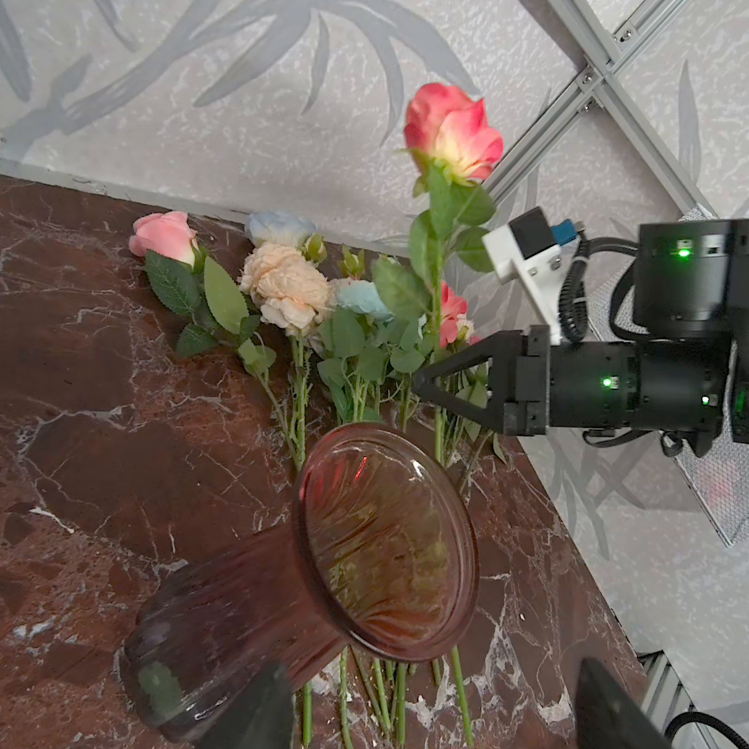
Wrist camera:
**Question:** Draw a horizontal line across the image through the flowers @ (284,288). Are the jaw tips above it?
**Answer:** No.

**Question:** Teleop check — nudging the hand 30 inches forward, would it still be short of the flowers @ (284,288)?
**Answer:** no

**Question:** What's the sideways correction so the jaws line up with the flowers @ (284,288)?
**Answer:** 14.3 centimeters left.

